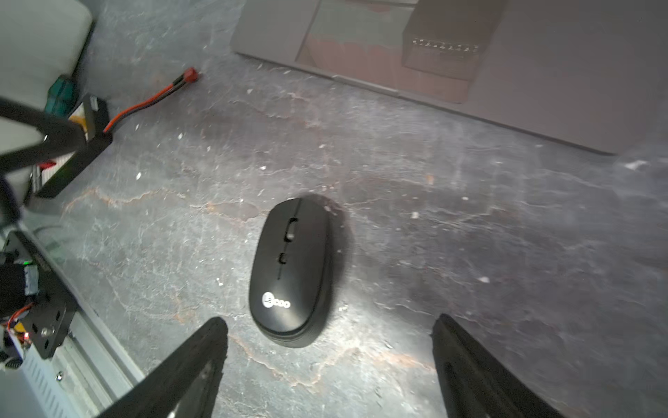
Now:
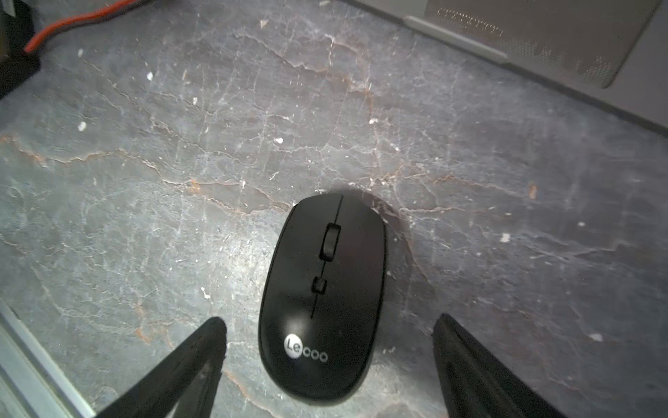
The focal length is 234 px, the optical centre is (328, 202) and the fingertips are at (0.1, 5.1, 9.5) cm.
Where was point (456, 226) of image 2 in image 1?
[382, 211]
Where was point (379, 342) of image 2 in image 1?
[335, 301]
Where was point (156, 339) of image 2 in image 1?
[188, 319]
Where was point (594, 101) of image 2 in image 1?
[458, 112]
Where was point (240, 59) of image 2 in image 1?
[236, 117]
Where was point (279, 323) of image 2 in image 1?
[259, 287]
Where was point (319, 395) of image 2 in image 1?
[286, 331]
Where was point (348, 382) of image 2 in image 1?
[305, 318]
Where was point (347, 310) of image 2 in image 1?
[301, 271]
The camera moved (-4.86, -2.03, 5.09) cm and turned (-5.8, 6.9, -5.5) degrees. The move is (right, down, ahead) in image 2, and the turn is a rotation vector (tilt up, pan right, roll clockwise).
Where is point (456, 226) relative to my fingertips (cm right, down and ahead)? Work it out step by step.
Same point in image 1: (382, 211)
Lens distortion: small
Corrected for the turn = (382, 211) rotated by (5.8, -6.9, 5.5) degrees = (353, 191)
Disparity in x = 353 − 456 = -103 px
Pixels from centre = 353 − 328 = 25 px
Depth = (focal length × move right − pixels from centre × move ahead) ÷ disparity = (234 × (-4.86) − 25 × 5.09) ÷ (-103) = (-1137.24 − 127.25) ÷ (-103) = -1264.49 ÷ (-103) = 12.3 cm
Right of the camera = (x − centre x) × depth ÷ focal length = (456 − 328) × 12.3 ÷ 234 = 6.7 cm
Down from the camera = (y − centre y) × depth ÷ focal length = (226 − 202) × 12.3 ÷ 234 = 1.3 cm
From the fingertips = (right, down, depth) − fingertips = (6.7, 1.3, 12.3) − (0.1, 5.1, 9.5) = (6.6, -3.8, 2.8) cm
Between the fingers? no
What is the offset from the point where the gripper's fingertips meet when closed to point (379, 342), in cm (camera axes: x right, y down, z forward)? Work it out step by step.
Same point in image 1: (335, 301)
Lens distortion: small
Corrected for the turn = (335, 301) rotated by (5.8, -6.9, 5.5) degrees = (299, 274)
Disparity in x = 299 − 379 = -80 px
Pixels from centre = 299 − 328 = -29 px
Depth = (focal length × move right − pixels from centre × move ahead) ÷ disparity = (234 × (-4.86) − (-29) × 5.09) ÷ (-80) = (-1137.24 − (-147.61)) ÷ (-80) = -989.63 ÷ (-80) = 12.4 cm
Right of the camera ≈ 2.7 cm
Down from the camera ≈ 6.9 cm
From the fingertips = (right, down, depth) − fingertips = (2.7, 6.9, 12.4) − (0.1, 5.1, 9.5) = (2.6, 1.8, 2.9) cm
Between the fingers? no
